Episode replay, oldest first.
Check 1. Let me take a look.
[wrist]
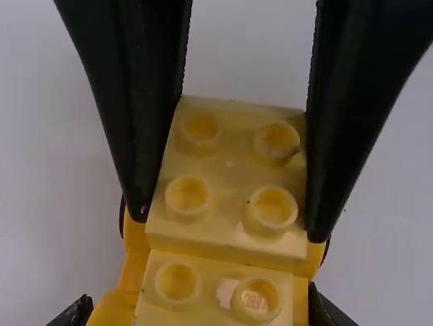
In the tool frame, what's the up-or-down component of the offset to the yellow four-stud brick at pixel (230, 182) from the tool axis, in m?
Up by 0.05 m.
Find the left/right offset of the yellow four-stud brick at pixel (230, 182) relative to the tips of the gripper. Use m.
Right by 0.01 m.
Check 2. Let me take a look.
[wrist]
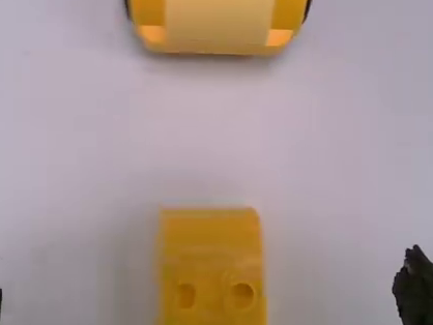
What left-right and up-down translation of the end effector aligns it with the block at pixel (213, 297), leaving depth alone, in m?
Right by 0.01 m, down by 0.02 m.
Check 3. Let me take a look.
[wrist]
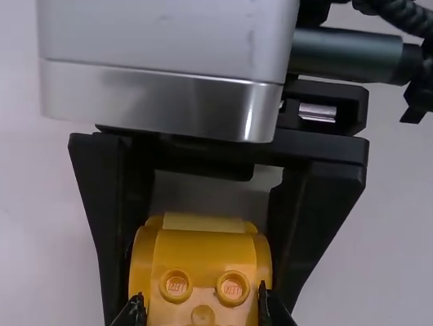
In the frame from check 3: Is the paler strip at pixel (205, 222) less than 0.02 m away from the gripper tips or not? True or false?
False.
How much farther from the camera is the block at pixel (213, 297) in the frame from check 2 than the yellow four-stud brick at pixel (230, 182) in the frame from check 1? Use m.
0.05 m.
